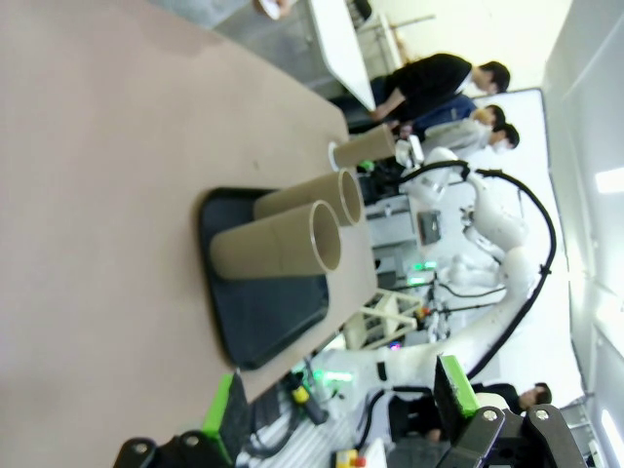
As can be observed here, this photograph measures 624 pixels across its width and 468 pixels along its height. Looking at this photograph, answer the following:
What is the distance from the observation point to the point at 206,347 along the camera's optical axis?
0.426 metres

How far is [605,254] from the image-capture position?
8.894 feet

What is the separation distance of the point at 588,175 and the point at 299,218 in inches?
152.75

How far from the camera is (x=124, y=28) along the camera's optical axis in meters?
0.348

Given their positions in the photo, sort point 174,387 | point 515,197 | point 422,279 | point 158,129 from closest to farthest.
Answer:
1. point 174,387
2. point 158,129
3. point 422,279
4. point 515,197

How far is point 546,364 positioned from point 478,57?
3.708 meters

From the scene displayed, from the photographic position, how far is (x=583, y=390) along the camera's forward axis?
3216 mm

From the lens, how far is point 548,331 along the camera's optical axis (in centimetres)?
346.4

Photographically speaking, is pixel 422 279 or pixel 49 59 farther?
pixel 422 279

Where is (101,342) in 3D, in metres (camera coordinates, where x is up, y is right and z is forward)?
(-0.100, -0.207, 0.294)

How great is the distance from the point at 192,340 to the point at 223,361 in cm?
6.4

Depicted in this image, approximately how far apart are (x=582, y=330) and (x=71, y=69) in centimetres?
477.0

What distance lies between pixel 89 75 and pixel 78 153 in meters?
0.095

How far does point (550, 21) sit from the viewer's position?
2.662 m

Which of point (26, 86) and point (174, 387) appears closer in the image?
point (26, 86)

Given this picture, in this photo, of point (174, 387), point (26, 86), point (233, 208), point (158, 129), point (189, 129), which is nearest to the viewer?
point (26, 86)

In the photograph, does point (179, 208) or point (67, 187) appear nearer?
point (67, 187)

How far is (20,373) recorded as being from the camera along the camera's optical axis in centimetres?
20.8

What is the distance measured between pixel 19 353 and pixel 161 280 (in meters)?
0.190

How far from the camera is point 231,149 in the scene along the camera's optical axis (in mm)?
536

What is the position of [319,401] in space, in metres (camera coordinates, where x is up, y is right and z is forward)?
(-0.431, 0.016, 0.885)

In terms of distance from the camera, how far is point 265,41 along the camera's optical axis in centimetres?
226.2

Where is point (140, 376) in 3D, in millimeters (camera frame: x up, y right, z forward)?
(-145, -184, 327)
